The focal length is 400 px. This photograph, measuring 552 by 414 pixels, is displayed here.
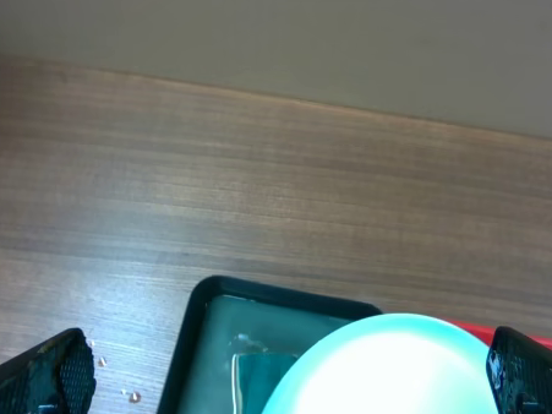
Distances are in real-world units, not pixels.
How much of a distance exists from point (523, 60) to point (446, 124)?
4.66 inches

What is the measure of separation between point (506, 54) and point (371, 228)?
0.24 meters

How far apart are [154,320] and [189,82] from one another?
1.070 ft

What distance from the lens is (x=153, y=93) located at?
548 millimetres

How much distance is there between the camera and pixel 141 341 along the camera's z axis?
0.39 m

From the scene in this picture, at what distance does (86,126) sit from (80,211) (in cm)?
12.5

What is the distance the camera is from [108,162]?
49.4cm

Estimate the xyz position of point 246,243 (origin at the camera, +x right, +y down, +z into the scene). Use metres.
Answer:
(-0.032, 0.040, 0.442)

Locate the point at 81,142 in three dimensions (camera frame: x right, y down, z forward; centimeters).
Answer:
(-24.5, -8.1, 50.8)

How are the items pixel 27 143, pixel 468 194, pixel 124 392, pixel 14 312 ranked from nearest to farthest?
pixel 124 392, pixel 14 312, pixel 468 194, pixel 27 143

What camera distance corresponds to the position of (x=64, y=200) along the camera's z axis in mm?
468

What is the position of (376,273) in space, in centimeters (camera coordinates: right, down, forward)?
(10.8, 7.2, 42.4)

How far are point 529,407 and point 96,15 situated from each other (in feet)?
1.87

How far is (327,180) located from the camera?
48.1cm

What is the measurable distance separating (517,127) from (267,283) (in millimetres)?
387

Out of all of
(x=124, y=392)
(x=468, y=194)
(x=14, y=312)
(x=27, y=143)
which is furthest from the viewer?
(x=27, y=143)

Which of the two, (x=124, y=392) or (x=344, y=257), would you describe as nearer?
(x=124, y=392)

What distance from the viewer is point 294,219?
1.493ft

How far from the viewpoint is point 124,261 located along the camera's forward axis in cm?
43.2

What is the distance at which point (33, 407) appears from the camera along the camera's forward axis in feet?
0.26

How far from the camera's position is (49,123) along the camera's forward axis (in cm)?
52.4

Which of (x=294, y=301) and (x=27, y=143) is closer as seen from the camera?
(x=294, y=301)
